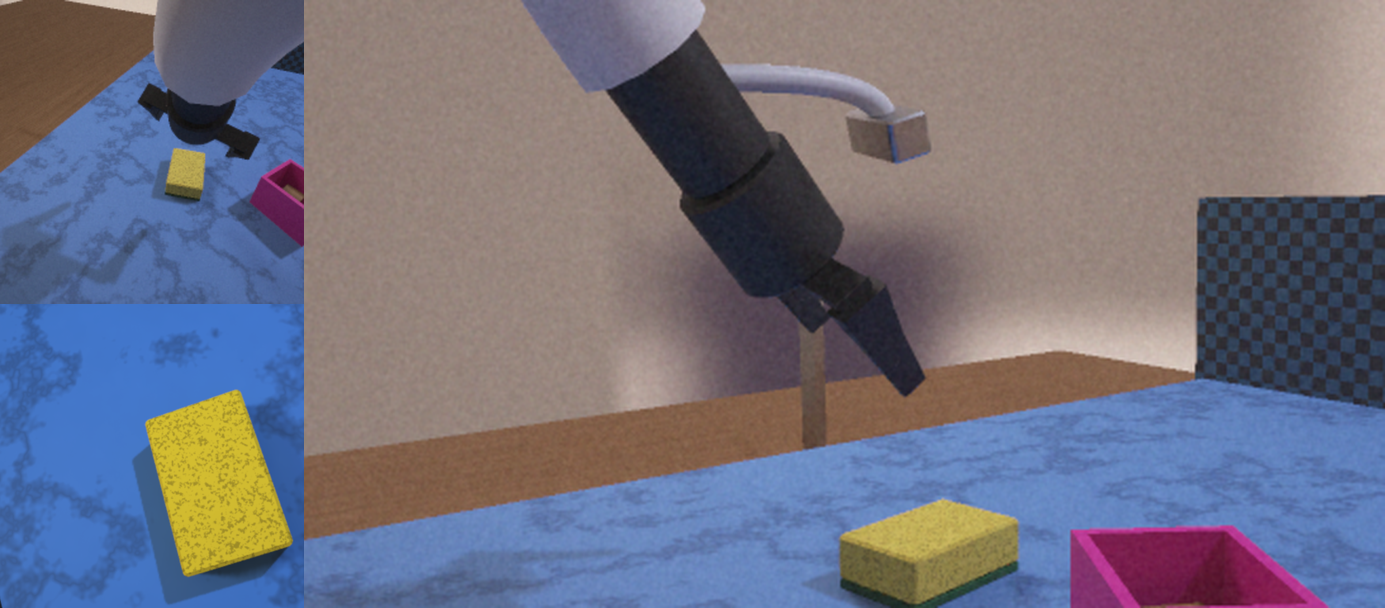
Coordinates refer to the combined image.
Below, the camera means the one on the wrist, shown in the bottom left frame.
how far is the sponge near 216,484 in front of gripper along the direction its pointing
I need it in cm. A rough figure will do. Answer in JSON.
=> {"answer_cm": 12}
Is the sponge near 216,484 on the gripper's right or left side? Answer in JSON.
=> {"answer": "right"}
